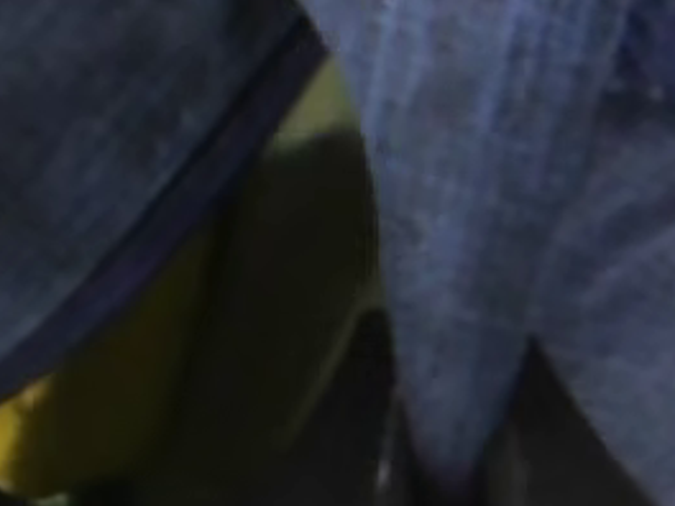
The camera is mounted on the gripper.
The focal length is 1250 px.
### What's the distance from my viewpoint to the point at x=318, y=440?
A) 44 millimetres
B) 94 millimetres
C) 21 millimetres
B

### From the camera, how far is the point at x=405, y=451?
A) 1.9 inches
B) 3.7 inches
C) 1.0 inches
B

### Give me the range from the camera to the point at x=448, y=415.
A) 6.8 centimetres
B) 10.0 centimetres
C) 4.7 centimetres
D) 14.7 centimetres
B

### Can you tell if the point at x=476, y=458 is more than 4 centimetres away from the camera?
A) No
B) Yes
B

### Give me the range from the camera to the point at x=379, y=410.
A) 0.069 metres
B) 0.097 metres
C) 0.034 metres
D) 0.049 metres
B

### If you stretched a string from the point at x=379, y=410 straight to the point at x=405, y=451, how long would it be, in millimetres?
4 millimetres

